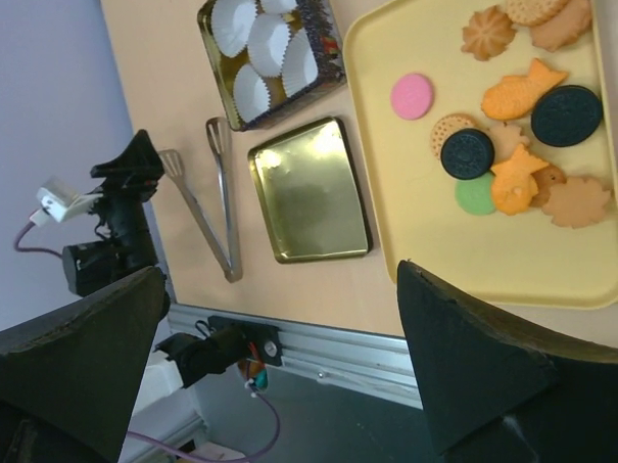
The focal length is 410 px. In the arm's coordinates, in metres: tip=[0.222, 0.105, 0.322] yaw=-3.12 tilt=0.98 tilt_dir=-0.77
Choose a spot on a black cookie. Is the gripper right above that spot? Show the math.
Black cookie: pixel (567, 114)
Where the gripper would land: (524, 187)
Error right in the image ≈ 0.023 m
Error up in the image ≈ 0.059 m
Image right, in the arm's axes = (cos(yaw), sin(yaw)) = (cos(-3.12), sin(-3.12)) = (-1.000, -0.022)
Image up, in the arm's axes = (-sin(yaw), cos(yaw)) = (0.022, -1.000)
Move = error right × image right + error up × image up = 0.023 × (-1.000, -0.022) + 0.059 × (0.022, -1.000) = (-0.022, -0.060) m
New position = tip + move = (0.222, 0.105) + (-0.022, -0.060) = (0.200, 0.045) m
Distance to move = √((-0.022)² + (-0.060)²) = 0.064 m
Lined up (within 0.02 m)? 0.064 ≥ 0.02, so no
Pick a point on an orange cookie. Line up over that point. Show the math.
Orange cookie: pixel (562, 31)
Where the gripper would land: (524, 187)
Error right in the image ≈ 0.013 m
Error up in the image ≈ 0.119 m
Image right, in the arm's axes = (cos(yaw), sin(yaw)) = (cos(-3.12), sin(-3.12)) = (-1.000, -0.022)
Image up, in the arm's axes = (-sin(yaw), cos(yaw)) = (0.022, -1.000)
Move = error right × image right + error up × image up = 0.013 × (-1.000, -0.022) + 0.119 × (0.022, -1.000) = (-0.010, -0.119) m
New position = tip + move = (0.222, 0.105) + (-0.010, -0.119) = (0.212, -0.014) m
Distance to move = √((-0.010)² + (-0.119)²) = 0.119 m
Lined up before moving (within 0.02 m)? 0.119 ≥ 0.02, so no
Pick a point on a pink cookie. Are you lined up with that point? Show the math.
Pink cookie: pixel (412, 94)
Where the gripper would land: (524, 187)
Error right in the image ≈ -0.115 m
Error up in the image ≈ 0.081 m
Image right, in the arm's axes = (cos(yaw), sin(yaw)) = (cos(-3.12), sin(-3.12)) = (-1.000, -0.022)
Image up, in the arm's axes = (-sin(yaw), cos(yaw)) = (0.022, -1.000)
Move = error right × image right + error up × image up = -0.115 × (-1.000, -0.022) + 0.081 × (0.022, -1.000) = (0.117, -0.078) m
New position = tip + move = (0.222, 0.105) + (0.117, -0.078) = (0.339, 0.027) m
Distance to move = √(0.117² + (-0.078)²) = 0.141 m
Lined up (within 0.02 m)? 0.141 ≥ 0.02, so no
